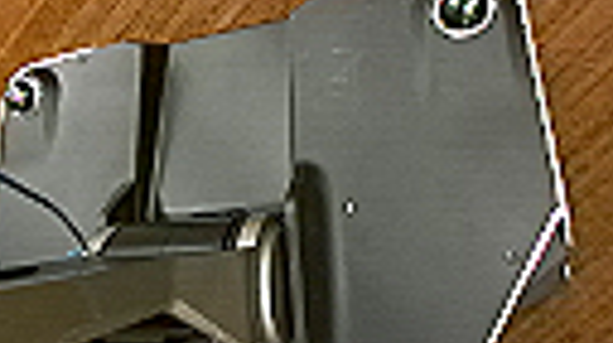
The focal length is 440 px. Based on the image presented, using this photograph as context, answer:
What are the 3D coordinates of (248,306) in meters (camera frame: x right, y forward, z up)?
(-0.043, 0.324, -0.101)

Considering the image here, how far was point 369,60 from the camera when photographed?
0.433 metres

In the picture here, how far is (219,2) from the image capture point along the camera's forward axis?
0.780 m

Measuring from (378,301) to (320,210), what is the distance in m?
0.095

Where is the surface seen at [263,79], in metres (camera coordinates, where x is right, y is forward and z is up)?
(-0.052, 0.513, 0.109)

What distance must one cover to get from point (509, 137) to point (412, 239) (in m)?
0.124

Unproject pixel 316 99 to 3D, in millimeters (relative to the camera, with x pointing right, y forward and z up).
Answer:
(9, 438, 73)

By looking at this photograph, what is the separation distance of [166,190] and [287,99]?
0.178 meters

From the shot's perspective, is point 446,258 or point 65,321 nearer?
point 65,321

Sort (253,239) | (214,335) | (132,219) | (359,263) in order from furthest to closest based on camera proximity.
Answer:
(132,219) > (359,263) > (253,239) > (214,335)

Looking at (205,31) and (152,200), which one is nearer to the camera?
(152,200)

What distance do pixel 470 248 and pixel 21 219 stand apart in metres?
0.521

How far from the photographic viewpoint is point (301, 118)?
1.433 ft

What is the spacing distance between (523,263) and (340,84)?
229 mm

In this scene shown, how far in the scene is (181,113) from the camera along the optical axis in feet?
1.747

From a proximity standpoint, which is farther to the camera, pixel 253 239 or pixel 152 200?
pixel 152 200

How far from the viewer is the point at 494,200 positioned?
1.265ft

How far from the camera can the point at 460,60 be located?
0.413 metres

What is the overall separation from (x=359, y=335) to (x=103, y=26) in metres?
0.795

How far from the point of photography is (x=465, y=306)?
372 mm

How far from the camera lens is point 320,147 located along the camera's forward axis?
16.68 inches

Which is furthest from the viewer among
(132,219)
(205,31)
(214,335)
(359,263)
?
(205,31)

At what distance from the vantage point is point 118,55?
0.543 meters
